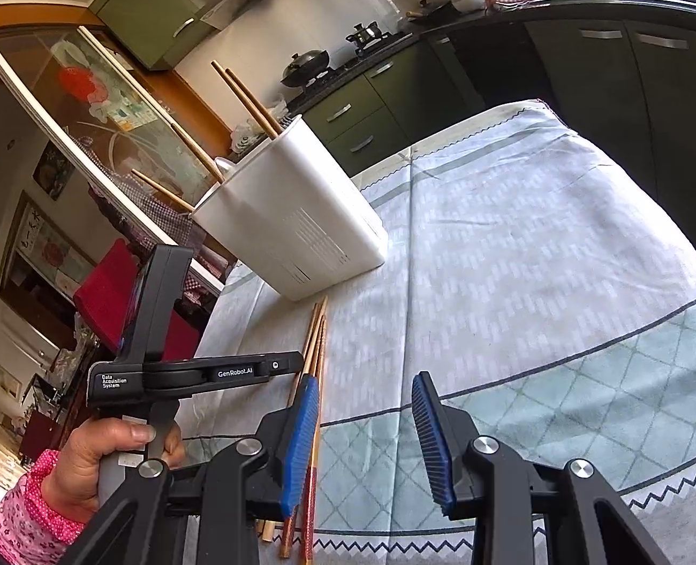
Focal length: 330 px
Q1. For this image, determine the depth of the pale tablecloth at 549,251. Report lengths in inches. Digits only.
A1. 8

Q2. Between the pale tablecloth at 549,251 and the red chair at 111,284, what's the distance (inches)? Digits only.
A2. 49

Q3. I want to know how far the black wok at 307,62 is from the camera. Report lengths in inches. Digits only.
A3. 61

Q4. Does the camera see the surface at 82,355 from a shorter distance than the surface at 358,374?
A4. No

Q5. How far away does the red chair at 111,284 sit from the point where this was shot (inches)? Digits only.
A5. 38

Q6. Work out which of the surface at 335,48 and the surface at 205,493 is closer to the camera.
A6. surface at 205,493

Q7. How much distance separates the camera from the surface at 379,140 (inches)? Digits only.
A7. 67

